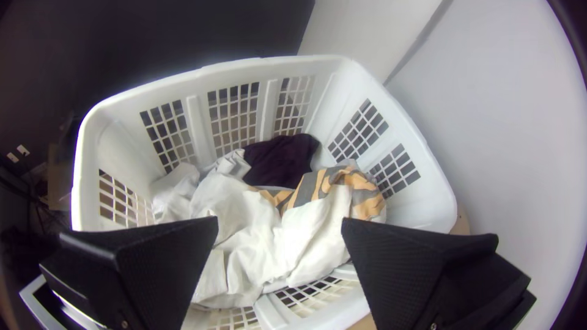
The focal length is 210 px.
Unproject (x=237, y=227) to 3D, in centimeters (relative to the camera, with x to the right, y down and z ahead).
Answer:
(-7.3, 10.3, 36.2)

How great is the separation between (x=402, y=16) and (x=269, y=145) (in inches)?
23.04

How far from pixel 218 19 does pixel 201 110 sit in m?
0.614

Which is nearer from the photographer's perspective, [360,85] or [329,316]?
[329,316]

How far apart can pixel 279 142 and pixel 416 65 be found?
1.584ft

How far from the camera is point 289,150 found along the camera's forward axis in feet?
1.650

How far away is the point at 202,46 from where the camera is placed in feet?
2.523

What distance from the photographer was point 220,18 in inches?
26.92

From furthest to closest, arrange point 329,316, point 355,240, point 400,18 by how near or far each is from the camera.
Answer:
point 400,18, point 329,316, point 355,240

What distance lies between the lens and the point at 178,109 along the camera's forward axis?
0.336 meters

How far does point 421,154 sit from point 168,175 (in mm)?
525

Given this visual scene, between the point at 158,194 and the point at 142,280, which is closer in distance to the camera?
the point at 142,280

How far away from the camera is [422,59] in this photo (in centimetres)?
45.1

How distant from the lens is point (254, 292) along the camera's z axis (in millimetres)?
316

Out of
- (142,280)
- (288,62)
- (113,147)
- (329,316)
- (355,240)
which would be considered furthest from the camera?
(288,62)

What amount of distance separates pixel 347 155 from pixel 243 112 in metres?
0.266

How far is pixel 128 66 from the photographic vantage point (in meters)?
0.663

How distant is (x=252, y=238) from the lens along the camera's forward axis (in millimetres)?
345

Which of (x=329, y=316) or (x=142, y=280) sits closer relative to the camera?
(x=142, y=280)

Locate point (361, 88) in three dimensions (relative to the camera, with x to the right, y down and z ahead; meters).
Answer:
(0.175, -0.170, 0.402)

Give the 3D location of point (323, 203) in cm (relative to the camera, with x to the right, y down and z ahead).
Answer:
(5.8, 4.5, 26.6)

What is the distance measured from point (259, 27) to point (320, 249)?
93.4 centimetres

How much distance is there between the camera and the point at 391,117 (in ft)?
1.206
